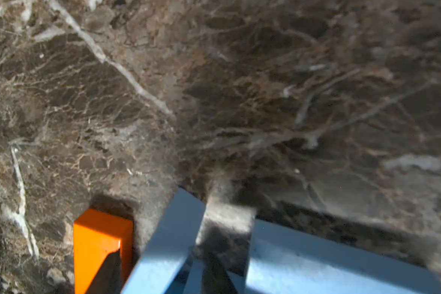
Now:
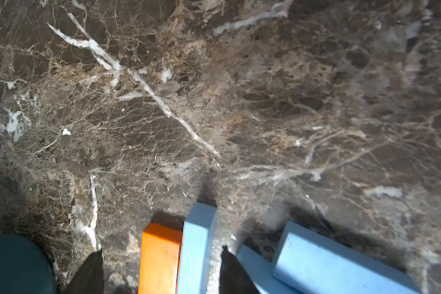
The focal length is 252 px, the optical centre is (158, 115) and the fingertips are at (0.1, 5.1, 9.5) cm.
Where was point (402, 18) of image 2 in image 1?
out of view
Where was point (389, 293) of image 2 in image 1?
out of view
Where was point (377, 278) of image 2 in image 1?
[389, 289]
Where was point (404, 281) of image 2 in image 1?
[430, 289]
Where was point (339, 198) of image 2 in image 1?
[344, 173]
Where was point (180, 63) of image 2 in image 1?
out of view
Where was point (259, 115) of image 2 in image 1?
[229, 52]
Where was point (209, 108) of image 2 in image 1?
[157, 46]
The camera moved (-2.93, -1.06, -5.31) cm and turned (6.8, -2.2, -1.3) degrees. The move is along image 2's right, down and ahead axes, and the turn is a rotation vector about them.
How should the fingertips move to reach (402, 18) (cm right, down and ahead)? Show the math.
Same point in image 1: out of view, so can't triangulate
Estimated depth ~ 12.4 cm
Right of the camera ~ 12.0 cm
Down from the camera ~ -4.5 cm
Offset = (right, down, depth) - fingertips = (12.0, -4.5, 12.4) - (0.1, 5.1, 9.5) = (11.9, -9.6, 2.9) cm
Would the fingertips close on that exact spot? no
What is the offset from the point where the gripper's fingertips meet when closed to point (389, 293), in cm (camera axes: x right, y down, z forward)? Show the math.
Same point in image 1: out of view, so can't triangulate
Estimated depth ~ 12.4 cm
Right of the camera ~ 11.4 cm
Down from the camera ~ 8.2 cm
Offset = (right, down, depth) - fingertips = (11.4, 8.2, 12.4) - (0.1, 5.1, 9.5) = (11.3, 3.1, 2.9) cm
Would the fingertips close on that exact spot? no
